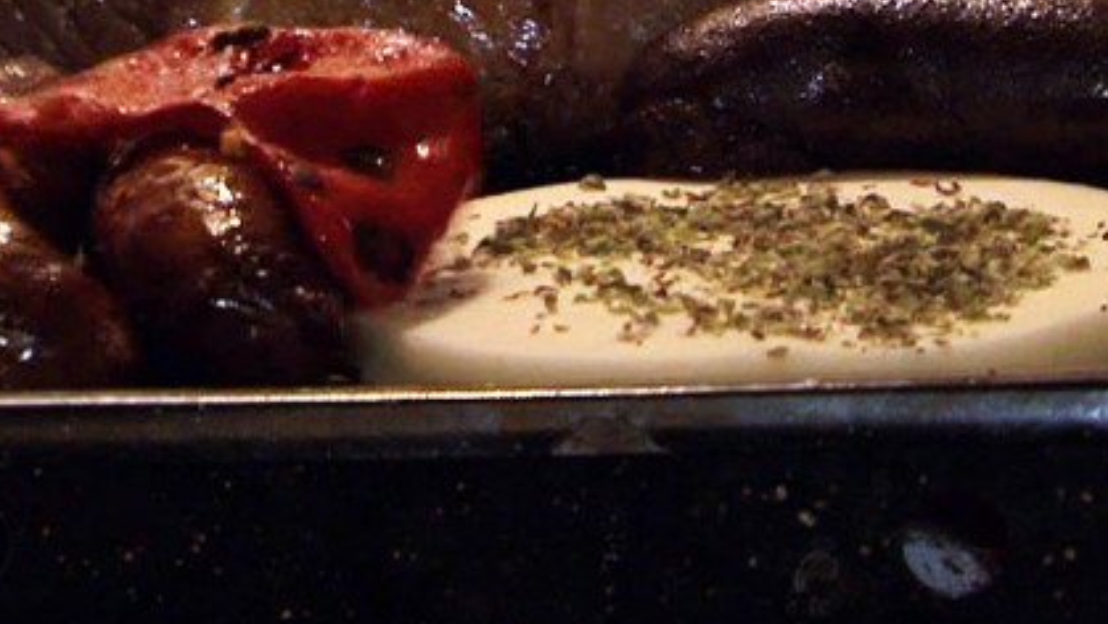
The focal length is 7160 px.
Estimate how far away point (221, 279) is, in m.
1.14
